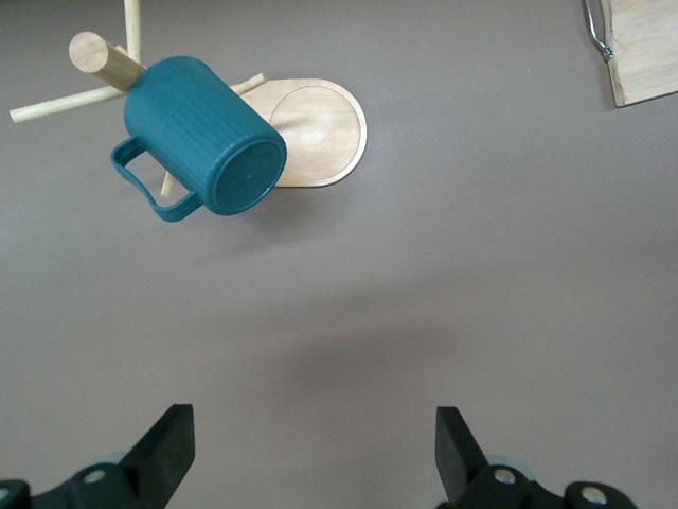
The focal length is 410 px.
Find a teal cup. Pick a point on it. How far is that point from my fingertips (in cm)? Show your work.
Where the fingertips would meet: at (316, 414), depth ≈ 16.4 cm
Teal cup: at (184, 117), depth ≈ 27.7 cm
Ahead = object depth − fingertip depth = 27.7 − 16.4 = 11.3 cm
Right of the fingertips ≈ -9.6 cm
Down from the fingertips ≈ -15.8 cm
Distance = √(ahead² + right² + down²) = √(11.3² + (-9.6)² + (-15.8)²) = 21.7 cm
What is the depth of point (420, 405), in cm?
58.6
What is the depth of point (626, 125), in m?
0.533
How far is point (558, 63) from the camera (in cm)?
52.4
